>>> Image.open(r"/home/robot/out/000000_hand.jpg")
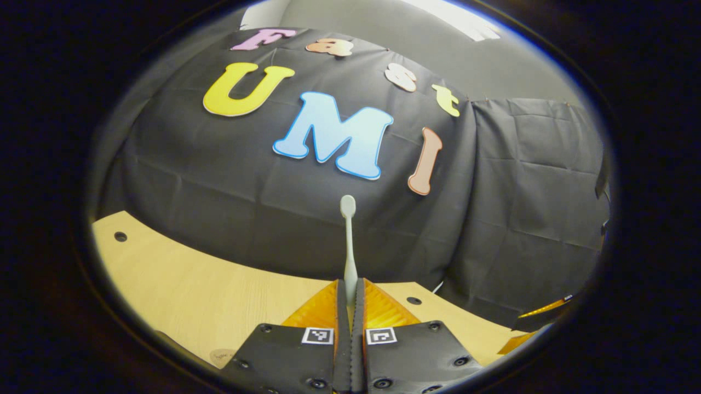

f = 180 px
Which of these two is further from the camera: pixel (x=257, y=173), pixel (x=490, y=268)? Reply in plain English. Of pixel (x=257, y=173) and pixel (x=490, y=268), the camera is farther from pixel (x=490, y=268).
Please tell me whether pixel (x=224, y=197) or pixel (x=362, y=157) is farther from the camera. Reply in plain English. Of pixel (x=224, y=197) and pixel (x=362, y=157), the one with the larger depth is pixel (x=362, y=157).
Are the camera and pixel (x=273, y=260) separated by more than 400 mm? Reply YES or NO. YES
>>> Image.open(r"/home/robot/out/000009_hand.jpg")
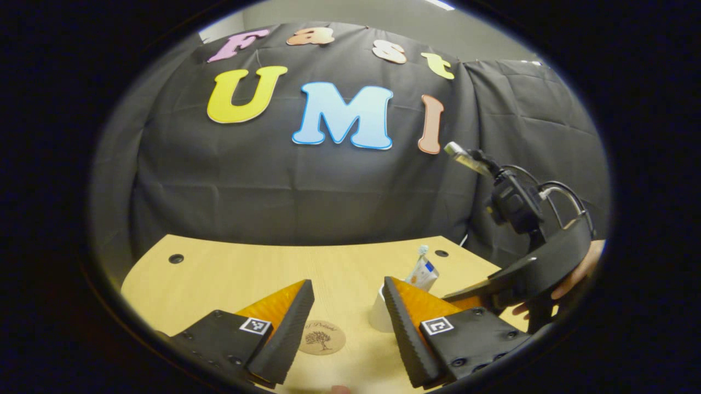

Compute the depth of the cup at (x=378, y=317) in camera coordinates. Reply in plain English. From the viewpoint of this photo, the cup at (x=378, y=317) is 310 mm away.
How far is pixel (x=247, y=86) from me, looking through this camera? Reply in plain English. Relative to the camera, pixel (x=247, y=86) sits at a depth of 617 mm.
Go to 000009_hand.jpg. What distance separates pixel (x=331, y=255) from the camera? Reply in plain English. The depth of pixel (x=331, y=255) is 674 mm.
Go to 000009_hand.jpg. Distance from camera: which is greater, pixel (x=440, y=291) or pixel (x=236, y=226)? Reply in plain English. Looking at pixel (x=440, y=291) and pixel (x=236, y=226), the one further back is pixel (x=236, y=226).
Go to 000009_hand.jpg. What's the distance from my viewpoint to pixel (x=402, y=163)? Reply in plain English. Pixel (x=402, y=163) sits 905 mm from the camera.
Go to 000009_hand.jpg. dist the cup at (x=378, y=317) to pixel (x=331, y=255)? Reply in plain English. distance from the cup at (x=378, y=317) to pixel (x=331, y=255) is roughly 393 mm
